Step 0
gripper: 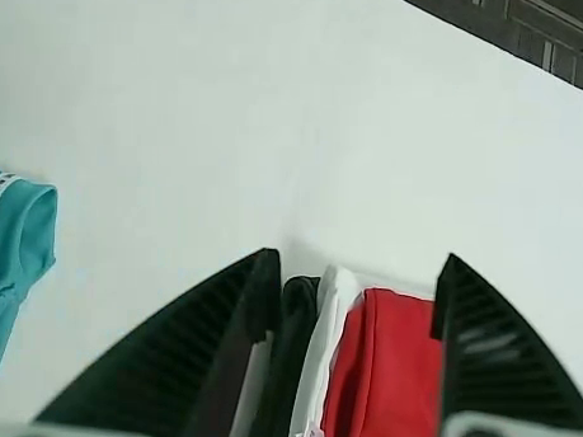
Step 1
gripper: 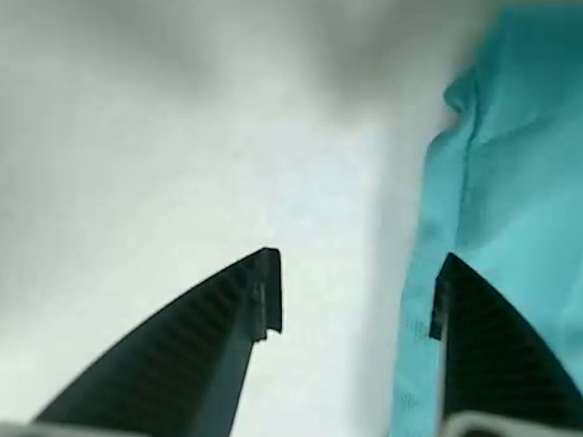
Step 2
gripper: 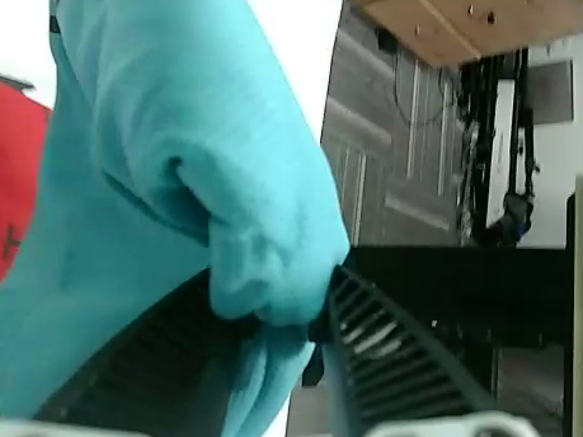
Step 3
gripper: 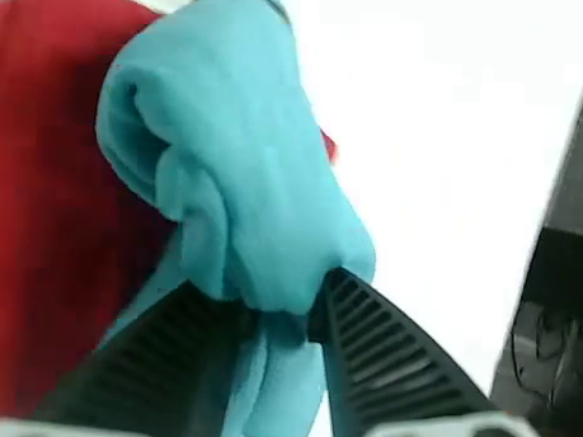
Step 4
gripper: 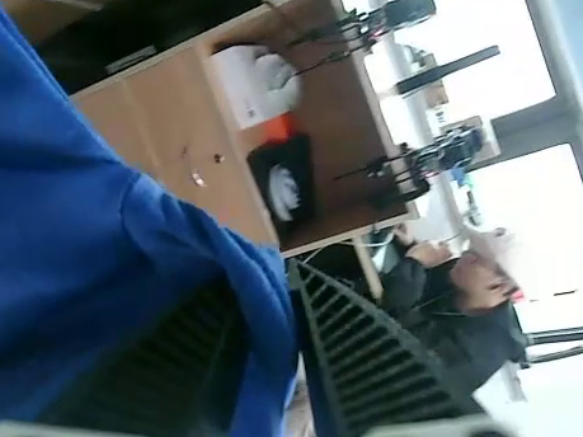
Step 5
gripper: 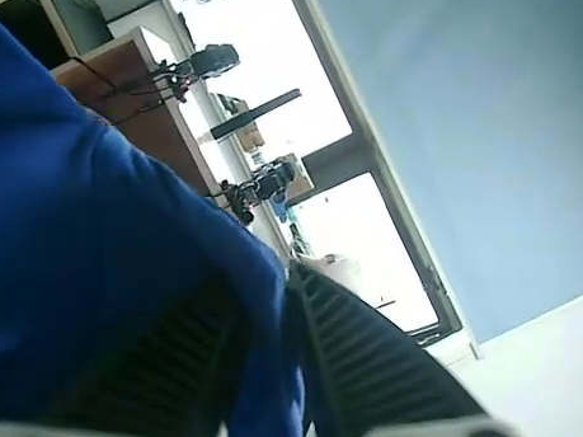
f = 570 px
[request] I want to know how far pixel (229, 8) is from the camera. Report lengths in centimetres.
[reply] 255.8
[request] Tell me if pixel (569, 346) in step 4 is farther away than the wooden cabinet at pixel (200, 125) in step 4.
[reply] yes
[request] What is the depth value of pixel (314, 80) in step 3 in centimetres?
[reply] 27.6
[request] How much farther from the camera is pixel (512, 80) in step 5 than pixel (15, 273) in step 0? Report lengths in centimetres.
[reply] 199.2
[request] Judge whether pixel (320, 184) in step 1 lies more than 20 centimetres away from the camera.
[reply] no
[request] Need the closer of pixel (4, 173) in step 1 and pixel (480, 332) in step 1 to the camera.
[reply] pixel (480, 332) in step 1
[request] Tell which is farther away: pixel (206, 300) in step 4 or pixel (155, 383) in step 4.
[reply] pixel (206, 300) in step 4
